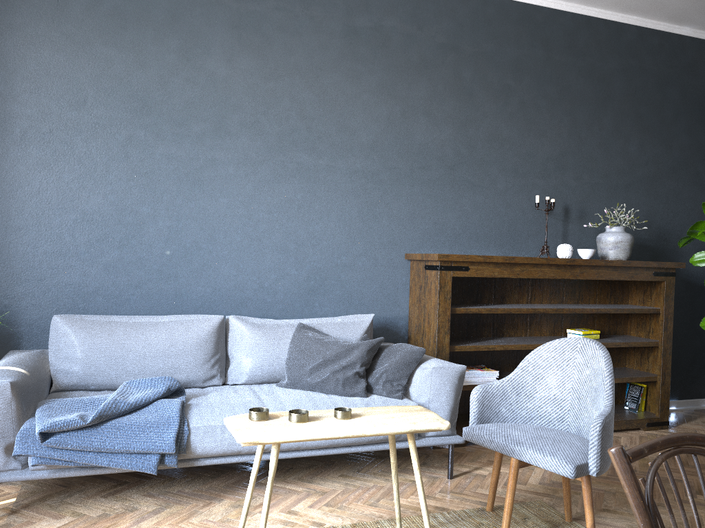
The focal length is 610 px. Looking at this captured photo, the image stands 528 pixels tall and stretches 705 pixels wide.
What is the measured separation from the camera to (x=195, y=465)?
8.73 ft

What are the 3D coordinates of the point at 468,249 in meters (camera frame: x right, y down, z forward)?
(0.79, -0.17, 4.16)

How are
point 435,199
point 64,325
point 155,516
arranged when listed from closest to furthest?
1. point 155,516
2. point 64,325
3. point 435,199

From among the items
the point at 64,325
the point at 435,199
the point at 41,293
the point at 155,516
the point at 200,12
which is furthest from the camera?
the point at 435,199

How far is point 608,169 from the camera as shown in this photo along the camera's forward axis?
179 inches

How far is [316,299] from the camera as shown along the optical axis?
3.81 metres

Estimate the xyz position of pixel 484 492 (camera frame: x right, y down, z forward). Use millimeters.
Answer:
(645, 1072, 2986)

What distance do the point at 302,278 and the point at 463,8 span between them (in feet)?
6.93

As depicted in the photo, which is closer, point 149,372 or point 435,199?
point 149,372

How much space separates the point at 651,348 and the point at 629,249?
777mm

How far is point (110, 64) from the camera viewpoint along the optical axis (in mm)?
3361

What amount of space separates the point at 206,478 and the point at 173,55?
233 cm

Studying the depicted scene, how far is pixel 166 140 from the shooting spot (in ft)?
11.4

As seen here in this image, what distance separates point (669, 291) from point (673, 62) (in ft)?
6.08

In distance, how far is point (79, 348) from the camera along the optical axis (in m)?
3.01

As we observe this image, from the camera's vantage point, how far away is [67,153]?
330 cm

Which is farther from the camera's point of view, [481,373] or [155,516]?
[481,373]

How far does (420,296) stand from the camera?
12.6 ft

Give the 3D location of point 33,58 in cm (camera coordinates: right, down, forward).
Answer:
(-169, -114, 323)

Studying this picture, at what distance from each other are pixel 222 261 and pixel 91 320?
32.0 inches

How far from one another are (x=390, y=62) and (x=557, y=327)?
2.18 meters

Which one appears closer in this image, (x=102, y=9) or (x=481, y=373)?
(x=102, y=9)

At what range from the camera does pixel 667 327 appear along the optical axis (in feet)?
13.9
